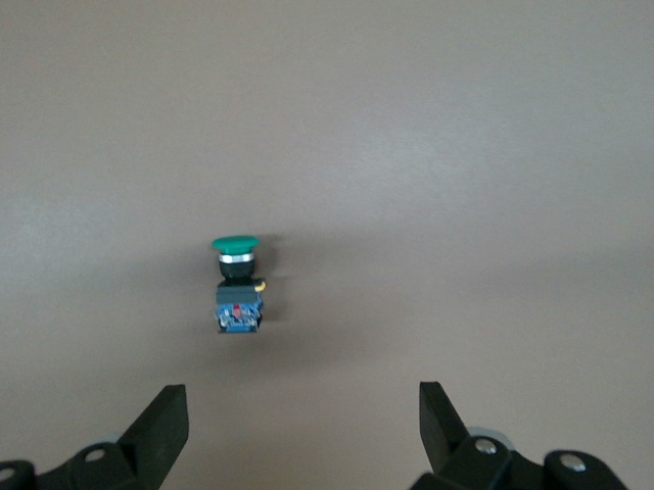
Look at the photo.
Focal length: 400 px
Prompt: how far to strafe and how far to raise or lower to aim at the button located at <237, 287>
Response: 6.3 centimeters to the left; 0.7 centimeters up

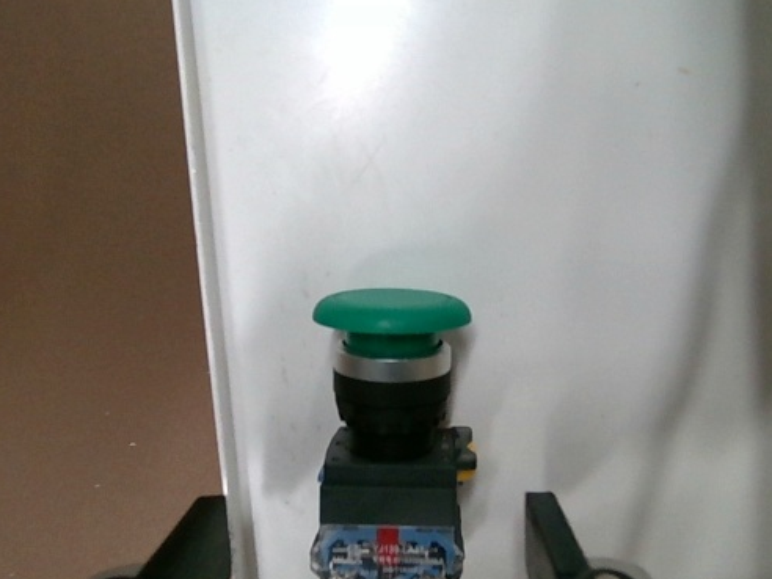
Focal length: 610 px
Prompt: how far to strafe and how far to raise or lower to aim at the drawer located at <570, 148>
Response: 5.2 centimeters to the right; 9.8 centimeters up

